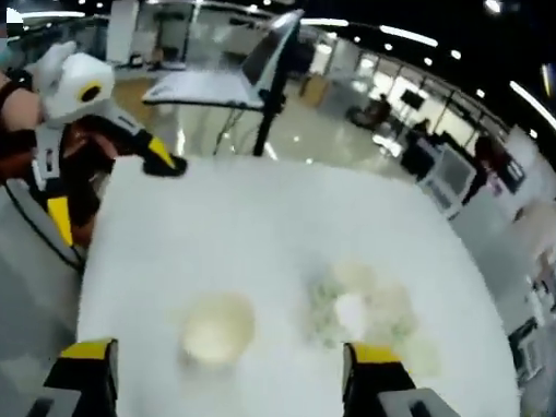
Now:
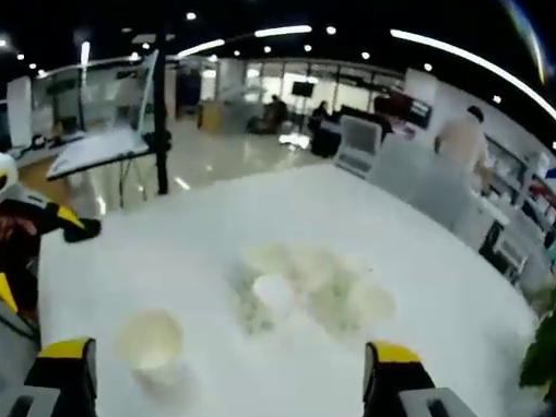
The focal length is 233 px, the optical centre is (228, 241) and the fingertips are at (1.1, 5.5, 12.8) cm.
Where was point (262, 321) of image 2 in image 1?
[328, 338]
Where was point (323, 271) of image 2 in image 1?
[396, 307]
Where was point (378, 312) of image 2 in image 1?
[423, 368]
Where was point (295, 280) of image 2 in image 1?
[369, 305]
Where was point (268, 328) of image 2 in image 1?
[331, 346]
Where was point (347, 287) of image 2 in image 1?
[408, 330]
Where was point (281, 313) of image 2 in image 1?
[350, 339]
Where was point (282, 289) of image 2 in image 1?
[359, 315]
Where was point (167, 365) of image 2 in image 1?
[225, 358]
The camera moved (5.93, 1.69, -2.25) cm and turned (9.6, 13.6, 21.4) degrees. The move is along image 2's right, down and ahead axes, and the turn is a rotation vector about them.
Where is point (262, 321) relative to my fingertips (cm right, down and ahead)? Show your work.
In image 1: (328, 338)
Lens distortion: too large to triangulate
Depth ≈ 26.6 cm
Right of the camera ≈ 4.1 cm
Down from the camera ≈ 9.6 cm
From the fingertips = (right, down, depth) − fingertips = (4.1, 9.6, 26.6) − (1.1, 5.5, 12.8) = (3.0, 4.1, 13.8) cm
Would the fingertips close on that exact spot? no
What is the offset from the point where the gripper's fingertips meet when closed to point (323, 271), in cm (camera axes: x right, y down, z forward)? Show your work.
In image 1: (396, 307)
Lens distortion: too large to triangulate
Depth ≈ 31.3 cm
Right of the camera ≈ 13.7 cm
Down from the camera ≈ 4.2 cm
From the fingertips = (right, down, depth) − fingertips = (13.7, 4.2, 31.3) − (1.1, 5.5, 12.8) = (12.6, -1.3, 18.5) cm
Would the fingertips close on that exact spot? no
